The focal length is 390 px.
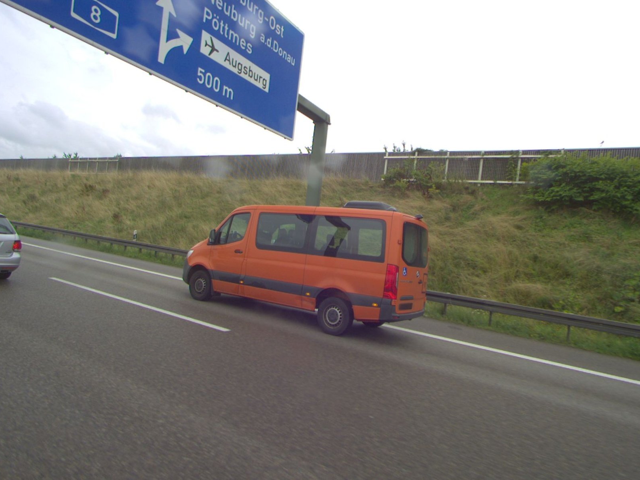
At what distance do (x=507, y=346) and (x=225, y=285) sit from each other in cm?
627

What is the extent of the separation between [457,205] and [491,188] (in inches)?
115

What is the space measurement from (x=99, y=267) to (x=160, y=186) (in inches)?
938

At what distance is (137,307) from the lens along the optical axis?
7.56 m

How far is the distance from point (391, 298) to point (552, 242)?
1275 cm

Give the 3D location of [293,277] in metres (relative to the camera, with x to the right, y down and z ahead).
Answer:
(-0.52, 0.73, 7.83)

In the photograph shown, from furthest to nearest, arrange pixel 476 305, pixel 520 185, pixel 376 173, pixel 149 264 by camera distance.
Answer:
1. pixel 376 173
2. pixel 520 185
3. pixel 149 264
4. pixel 476 305

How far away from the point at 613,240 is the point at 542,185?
16.2 ft

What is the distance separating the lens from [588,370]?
7.04m

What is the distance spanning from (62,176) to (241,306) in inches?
1893

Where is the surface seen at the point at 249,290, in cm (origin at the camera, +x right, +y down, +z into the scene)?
(-150, 103, 844)

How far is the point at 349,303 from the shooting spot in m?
7.09

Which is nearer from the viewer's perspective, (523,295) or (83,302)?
(83,302)

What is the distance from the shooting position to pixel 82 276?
10.8 meters

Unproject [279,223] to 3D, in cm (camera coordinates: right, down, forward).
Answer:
(-80, -32, 796)

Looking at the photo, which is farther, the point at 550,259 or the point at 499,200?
the point at 499,200

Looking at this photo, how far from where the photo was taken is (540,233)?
16.8 m

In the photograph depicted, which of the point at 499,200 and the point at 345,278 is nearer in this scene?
the point at 345,278

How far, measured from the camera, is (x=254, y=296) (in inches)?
330

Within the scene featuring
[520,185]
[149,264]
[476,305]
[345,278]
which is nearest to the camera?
[345,278]

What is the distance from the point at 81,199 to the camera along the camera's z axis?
38191 millimetres

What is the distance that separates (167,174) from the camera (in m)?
39.5

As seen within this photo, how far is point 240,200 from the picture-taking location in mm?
28652
